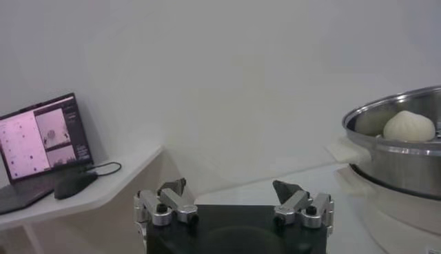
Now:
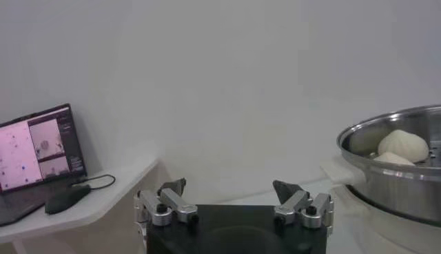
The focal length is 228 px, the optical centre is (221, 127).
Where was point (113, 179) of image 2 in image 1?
[119, 166]
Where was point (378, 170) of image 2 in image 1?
[384, 148]
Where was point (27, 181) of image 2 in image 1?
[35, 170]
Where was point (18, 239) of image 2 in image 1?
[28, 222]
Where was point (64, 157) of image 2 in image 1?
[70, 146]
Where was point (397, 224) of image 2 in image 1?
[402, 201]
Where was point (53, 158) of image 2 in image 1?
[60, 147]
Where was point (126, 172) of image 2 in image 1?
[131, 159]
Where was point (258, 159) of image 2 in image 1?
[262, 146]
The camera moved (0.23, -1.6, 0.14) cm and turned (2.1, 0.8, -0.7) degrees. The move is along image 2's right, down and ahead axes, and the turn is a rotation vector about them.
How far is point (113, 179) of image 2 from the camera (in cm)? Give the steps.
Match in image 1: (119, 166)
Lens distortion: small
With the camera's turn undone = (119, 166) rotated by (-2.1, -0.8, 0.7) degrees = (114, 174)
Parallax in y = 174 - 179 = -5 px, too small to triangulate
Depth by eye: about 64.0 cm
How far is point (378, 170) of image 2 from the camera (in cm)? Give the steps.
Match in image 1: (384, 148)
Lens distortion: small
With the camera's turn undone = (384, 148) rotated by (-2.1, -0.8, 0.7) degrees = (380, 158)
Parallax in y = 158 - 170 = -12 px
Pixels from centre = 158 - 127 = 31 px
Depth = (focal length * move down - pixels from centre * move ahead) / parallax = (228 * (-1.6) - 31 * 0.14) / (-12) = (-364.8 - 4.34) / (-12) = -369.14 / (-12) = 30.8 cm
